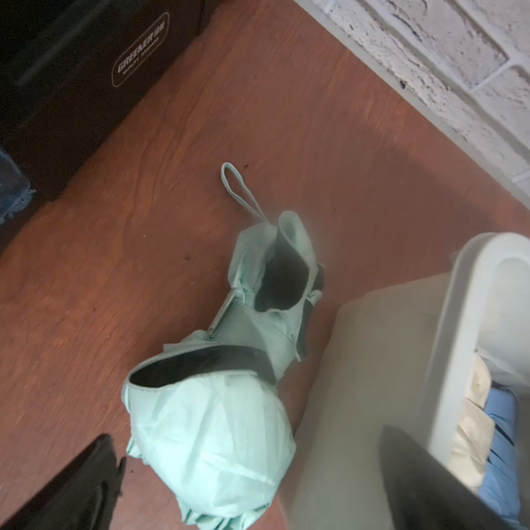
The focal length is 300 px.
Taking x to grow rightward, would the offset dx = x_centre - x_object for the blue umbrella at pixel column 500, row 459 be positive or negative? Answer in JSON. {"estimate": "negative"}
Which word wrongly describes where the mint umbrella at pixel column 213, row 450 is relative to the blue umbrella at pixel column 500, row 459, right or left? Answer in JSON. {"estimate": "right"}
